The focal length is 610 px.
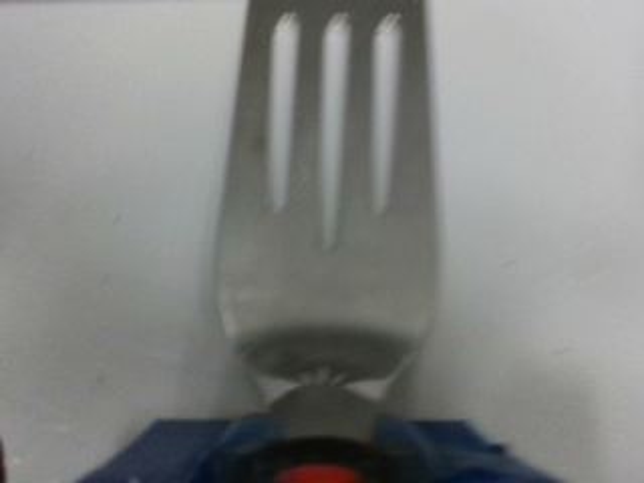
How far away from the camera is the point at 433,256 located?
0.395 ft

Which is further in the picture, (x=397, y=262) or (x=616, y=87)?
(x=616, y=87)

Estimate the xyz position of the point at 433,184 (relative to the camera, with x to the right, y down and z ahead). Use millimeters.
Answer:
(21, -12, 127)

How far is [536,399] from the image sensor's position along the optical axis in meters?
0.113

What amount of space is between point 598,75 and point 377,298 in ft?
0.249

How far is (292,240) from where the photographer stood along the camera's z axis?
0.119 metres

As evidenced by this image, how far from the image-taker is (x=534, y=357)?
0.116 metres

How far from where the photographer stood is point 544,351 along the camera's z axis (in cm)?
11.6

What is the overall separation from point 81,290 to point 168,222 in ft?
0.067

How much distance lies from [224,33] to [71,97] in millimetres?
36

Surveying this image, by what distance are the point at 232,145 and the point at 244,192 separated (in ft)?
0.037

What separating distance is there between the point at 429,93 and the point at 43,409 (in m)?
0.099

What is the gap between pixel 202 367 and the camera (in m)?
0.112

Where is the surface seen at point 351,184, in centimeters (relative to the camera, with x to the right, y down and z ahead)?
(0.4, -1.1, 12.5)

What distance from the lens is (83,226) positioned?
0.399 ft

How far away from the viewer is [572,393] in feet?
0.371

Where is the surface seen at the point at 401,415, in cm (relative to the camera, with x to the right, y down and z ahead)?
(1.2, 3.1, 10.9)

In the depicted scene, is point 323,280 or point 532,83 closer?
point 323,280

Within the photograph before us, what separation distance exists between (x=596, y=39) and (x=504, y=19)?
0.022 metres

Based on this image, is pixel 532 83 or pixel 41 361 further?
pixel 532 83

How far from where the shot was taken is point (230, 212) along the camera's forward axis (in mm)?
121
